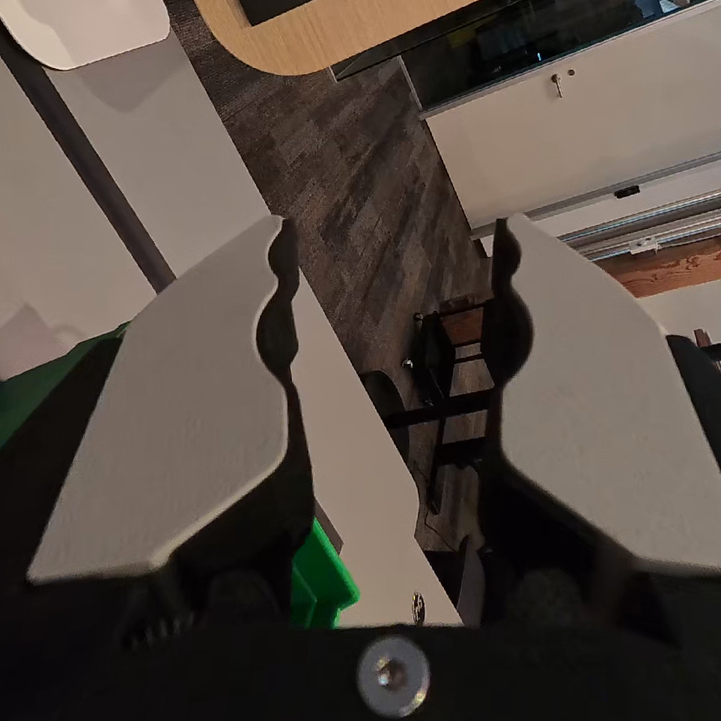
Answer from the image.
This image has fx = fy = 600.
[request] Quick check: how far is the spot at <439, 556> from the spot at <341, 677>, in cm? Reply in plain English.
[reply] The vector from the spot at <439, 556> to the spot at <341, 677> has a length of 126.0 cm.
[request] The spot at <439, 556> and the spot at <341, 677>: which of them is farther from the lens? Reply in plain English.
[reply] Seen from the camera, of the spot at <439, 556> and the spot at <341, 677> the further one is the spot at <439, 556>.
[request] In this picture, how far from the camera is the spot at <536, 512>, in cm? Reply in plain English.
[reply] The range from the camera to the spot at <536, 512> is 7.2 cm.
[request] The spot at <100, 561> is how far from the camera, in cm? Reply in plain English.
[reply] From the lens, the spot at <100, 561> is about 7.0 cm away.
